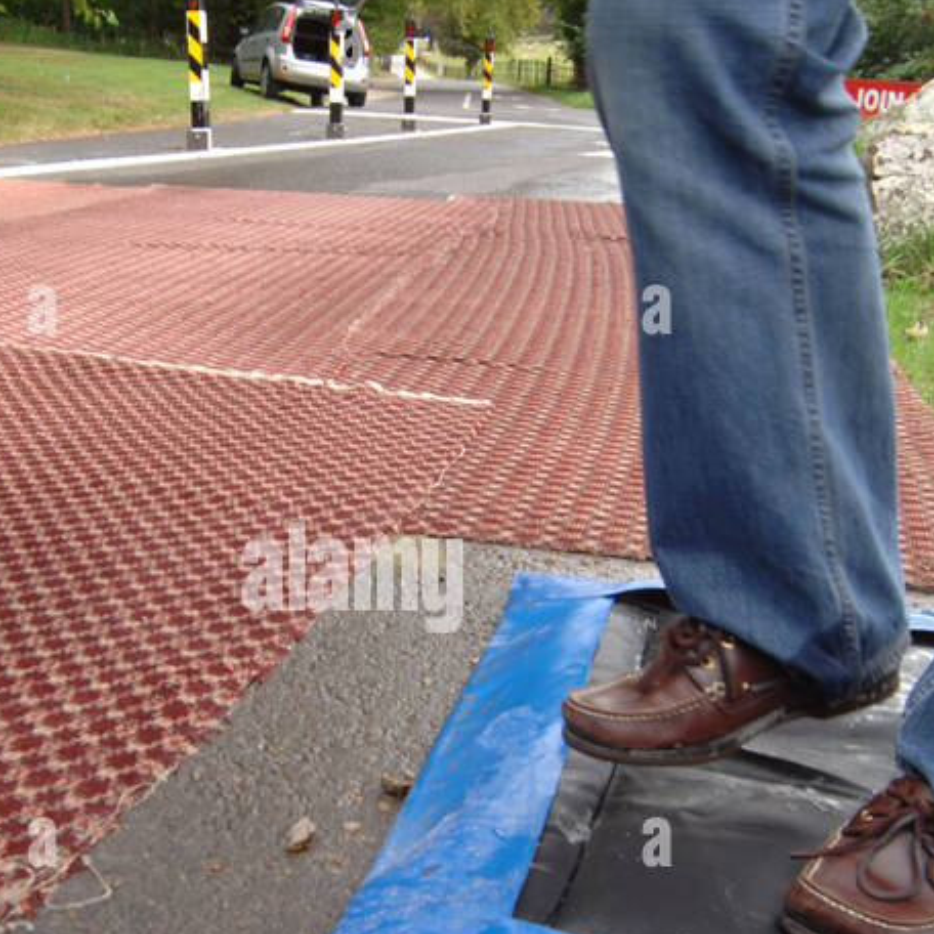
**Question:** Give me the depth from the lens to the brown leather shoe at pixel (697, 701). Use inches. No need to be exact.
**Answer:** approximately 58 in

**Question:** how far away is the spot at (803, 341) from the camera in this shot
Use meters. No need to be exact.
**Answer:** approximately 1.42 m

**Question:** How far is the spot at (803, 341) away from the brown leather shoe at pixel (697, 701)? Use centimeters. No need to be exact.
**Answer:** approximately 29 cm

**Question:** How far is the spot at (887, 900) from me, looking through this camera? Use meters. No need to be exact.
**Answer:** approximately 1.29 m

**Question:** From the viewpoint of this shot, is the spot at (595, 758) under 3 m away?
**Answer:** yes

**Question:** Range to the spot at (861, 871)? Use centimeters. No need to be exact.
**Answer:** approximately 131 cm

